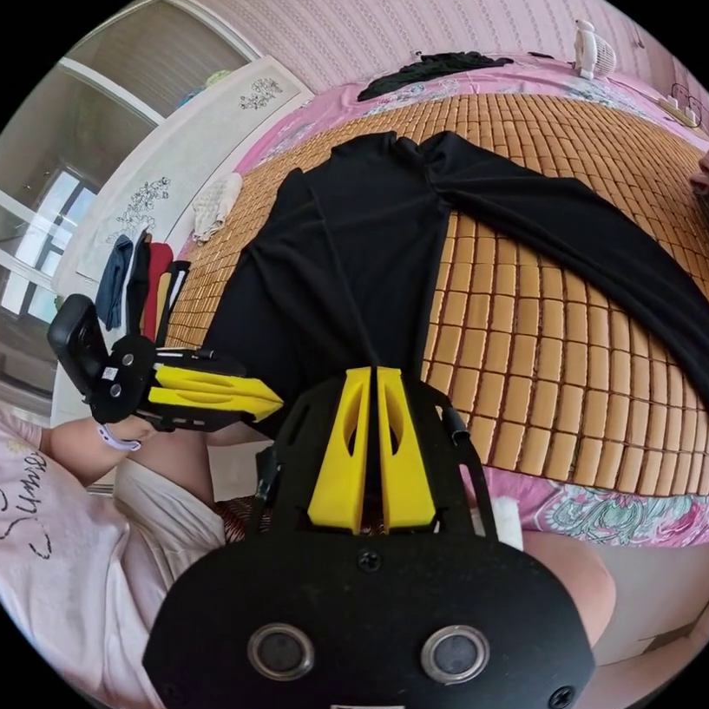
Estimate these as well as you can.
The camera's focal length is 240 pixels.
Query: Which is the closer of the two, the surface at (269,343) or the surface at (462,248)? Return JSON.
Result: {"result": "surface at (462,248)"}
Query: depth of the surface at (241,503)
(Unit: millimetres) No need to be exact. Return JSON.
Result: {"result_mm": 447}
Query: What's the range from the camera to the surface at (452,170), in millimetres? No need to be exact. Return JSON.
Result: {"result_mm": 319}
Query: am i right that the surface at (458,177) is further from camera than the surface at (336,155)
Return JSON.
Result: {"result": false}
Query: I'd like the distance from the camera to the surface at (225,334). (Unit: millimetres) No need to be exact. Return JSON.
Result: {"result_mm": 466}
